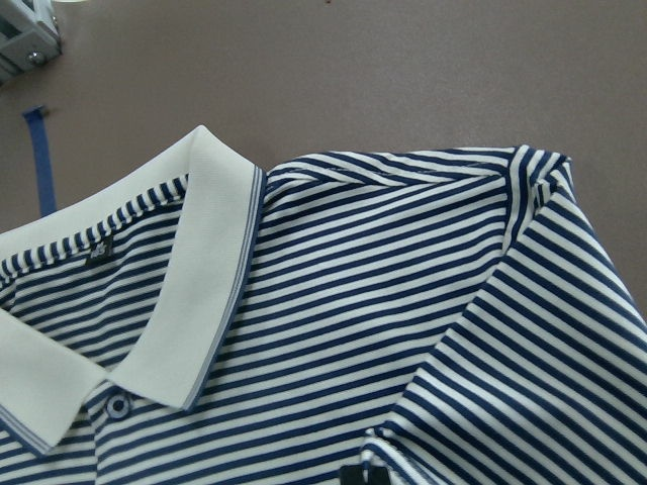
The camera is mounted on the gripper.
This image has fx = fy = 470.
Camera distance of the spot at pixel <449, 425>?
17 cm or so.

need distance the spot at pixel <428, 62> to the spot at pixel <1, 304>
roughly 25 cm

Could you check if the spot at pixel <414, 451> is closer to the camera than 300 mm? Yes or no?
yes

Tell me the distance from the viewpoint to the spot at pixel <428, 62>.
Looks like 23 cm.

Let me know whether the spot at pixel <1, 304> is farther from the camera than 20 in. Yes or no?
no

